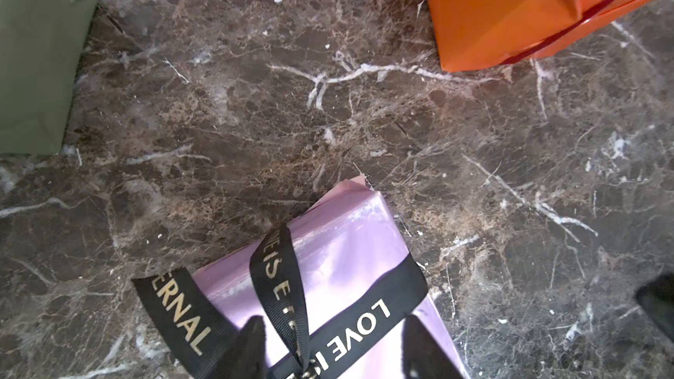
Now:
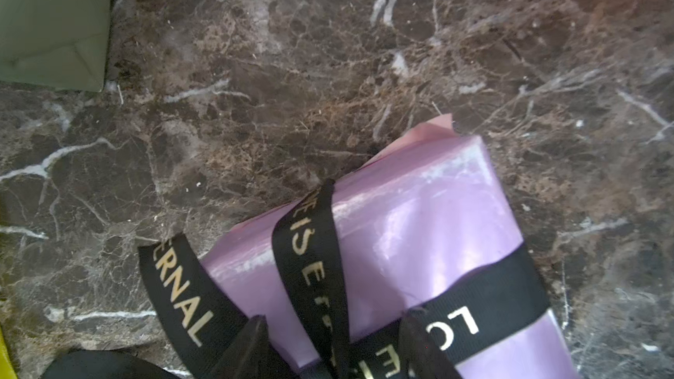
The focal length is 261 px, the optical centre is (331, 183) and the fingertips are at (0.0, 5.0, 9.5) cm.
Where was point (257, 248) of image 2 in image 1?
[238, 277]
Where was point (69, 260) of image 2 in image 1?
out of view
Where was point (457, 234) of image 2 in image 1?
[371, 253]
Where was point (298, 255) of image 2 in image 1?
[270, 279]
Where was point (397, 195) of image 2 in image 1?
[334, 231]
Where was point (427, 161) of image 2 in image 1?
[351, 207]
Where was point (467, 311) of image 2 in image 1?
[382, 302]
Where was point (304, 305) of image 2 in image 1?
[275, 315]
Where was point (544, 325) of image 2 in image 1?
[426, 304]
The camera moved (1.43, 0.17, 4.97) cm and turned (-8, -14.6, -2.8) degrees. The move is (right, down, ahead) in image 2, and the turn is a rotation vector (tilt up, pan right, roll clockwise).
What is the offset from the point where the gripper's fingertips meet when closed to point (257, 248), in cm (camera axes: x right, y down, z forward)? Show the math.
In image 1: (238, 277)
Lens distortion: small
Corrected for the turn = (238, 277) rotated by (8, 14.6, 2.8) degrees = (307, 231)
Disparity in x = 307 - 257 = 50 px
Pixels from centre = 307 - 331 = -24 px
Depth = (focal length · move right - pixels from centre · move ahead) / disparity = (261 · 1.43 - (-24) · 4.97) / 50 = (373.23 - (-119.28)) / 50 = 492.51 / 50 = 9.9 cm
Right of the camera ≈ -2.8 cm
Down from the camera ≈ 2.3 cm
Offset = (right, down, depth) - fingertips = (-2.8, 2.3, 9.9) - (0.0, 5.0, 9.5) = (-2.8, -2.7, 0.4) cm
If I closed now, would that point be between the fingertips? no
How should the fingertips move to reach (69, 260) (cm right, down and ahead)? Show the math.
In image 1: out of view, so can't triangulate
Depth ≈ 19.3 cm
Right of the camera ≈ -19.5 cm
Down from the camera ≈ 5.4 cm
Offset = (right, down, depth) - fingertips = (-19.5, 5.4, 19.3) - (0.0, 5.0, 9.5) = (-19.5, 0.4, 9.8) cm
If I closed now, would that point be between the fingertips? no
